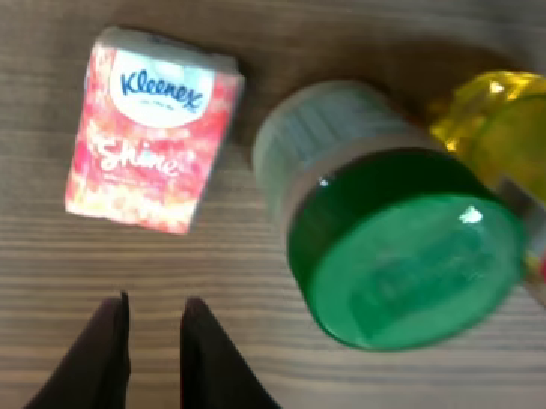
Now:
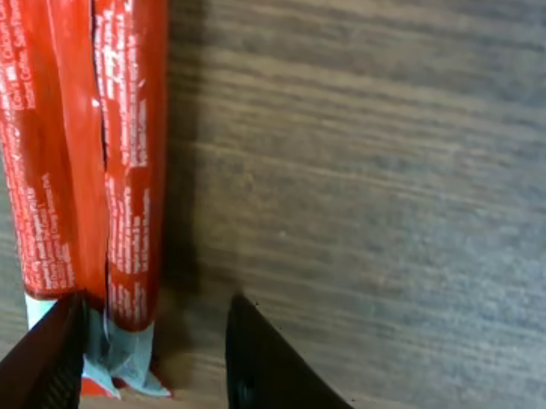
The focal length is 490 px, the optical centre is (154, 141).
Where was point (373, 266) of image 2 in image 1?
out of view
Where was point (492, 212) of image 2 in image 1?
out of view
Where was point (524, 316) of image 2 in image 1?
out of view
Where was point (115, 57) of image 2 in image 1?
out of view
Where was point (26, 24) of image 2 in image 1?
out of view
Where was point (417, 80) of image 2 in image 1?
out of view
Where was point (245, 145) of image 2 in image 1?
out of view
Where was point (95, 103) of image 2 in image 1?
out of view
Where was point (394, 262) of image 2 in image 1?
out of view
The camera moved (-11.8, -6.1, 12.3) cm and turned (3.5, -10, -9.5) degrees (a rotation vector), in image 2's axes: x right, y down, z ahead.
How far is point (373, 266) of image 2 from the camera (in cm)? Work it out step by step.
Same point in image 1: out of view, so can't triangulate
Depth ≈ 8.5 cm
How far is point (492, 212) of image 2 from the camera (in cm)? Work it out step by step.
Same point in image 1: out of view, so can't triangulate
Depth ≈ 7.7 cm
